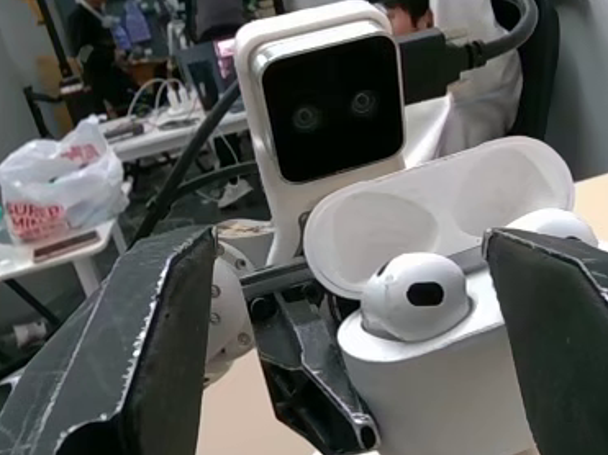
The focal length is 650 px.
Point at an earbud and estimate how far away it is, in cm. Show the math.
Location: (412, 301)
Endpoints: (361, 297), (467, 297)
Size in the image = 467 - 361 = 106 px
True size ≈ 2.2 cm
Distance = focal length × true size / size in the image = 650 × 2.2 / 106 = 13.5 cm
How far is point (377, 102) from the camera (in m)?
0.191
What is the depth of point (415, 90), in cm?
20.2
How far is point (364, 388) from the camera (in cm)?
12.8
